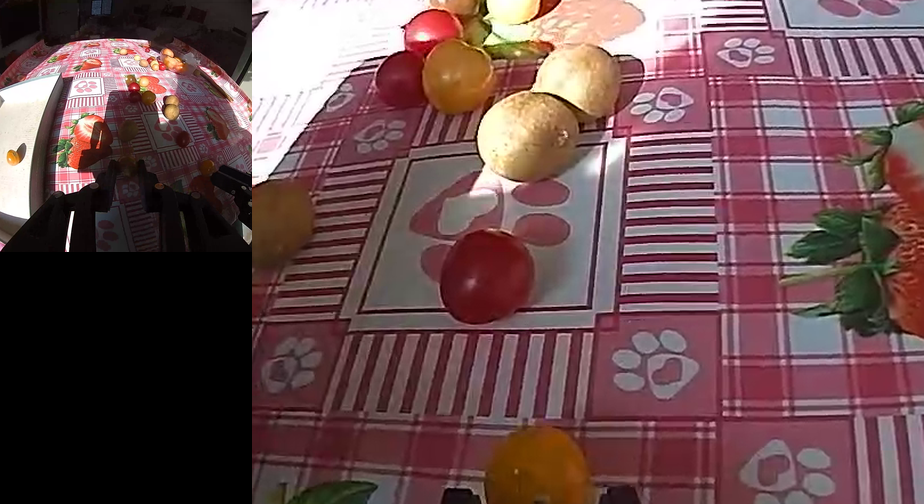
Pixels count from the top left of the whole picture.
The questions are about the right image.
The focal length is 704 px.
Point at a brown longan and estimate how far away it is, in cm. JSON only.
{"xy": [270, 225], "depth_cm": 19.4}
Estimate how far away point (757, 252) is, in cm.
16.8
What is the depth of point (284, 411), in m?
0.174
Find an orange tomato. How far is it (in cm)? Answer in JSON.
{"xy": [538, 478], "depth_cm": 13.2}
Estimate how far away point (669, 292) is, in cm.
16.7
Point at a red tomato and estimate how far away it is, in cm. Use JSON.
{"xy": [487, 276], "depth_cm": 16.3}
